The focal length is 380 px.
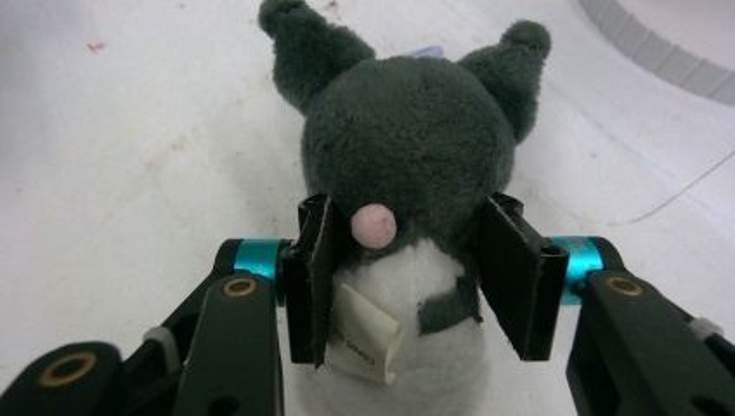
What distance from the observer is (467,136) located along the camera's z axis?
0.09 m

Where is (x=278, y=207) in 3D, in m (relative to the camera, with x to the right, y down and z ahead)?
(-0.037, -0.001, 0.157)

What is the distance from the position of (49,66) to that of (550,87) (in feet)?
0.86

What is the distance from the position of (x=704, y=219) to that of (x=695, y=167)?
2.0 cm

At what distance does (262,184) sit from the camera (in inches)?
6.37

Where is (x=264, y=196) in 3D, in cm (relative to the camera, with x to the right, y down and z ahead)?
(-4.3, -0.5, 16.0)

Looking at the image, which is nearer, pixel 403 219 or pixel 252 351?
pixel 252 351

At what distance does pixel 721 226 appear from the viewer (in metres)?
0.13

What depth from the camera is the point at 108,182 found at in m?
0.18

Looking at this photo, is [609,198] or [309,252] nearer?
[309,252]

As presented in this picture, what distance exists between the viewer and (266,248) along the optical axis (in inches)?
3.33

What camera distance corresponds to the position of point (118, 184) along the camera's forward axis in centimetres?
17.6

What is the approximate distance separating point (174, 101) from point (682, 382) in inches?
8.16

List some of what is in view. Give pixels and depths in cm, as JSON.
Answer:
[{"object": "plush toy", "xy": [408, 156], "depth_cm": 8.6}, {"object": "paper tag", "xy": [364, 342], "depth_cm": 8.3}]

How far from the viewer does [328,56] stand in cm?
10.0

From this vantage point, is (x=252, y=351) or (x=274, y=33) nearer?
(x=252, y=351)

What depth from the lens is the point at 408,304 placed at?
0.09m

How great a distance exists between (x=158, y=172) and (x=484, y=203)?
0.15m
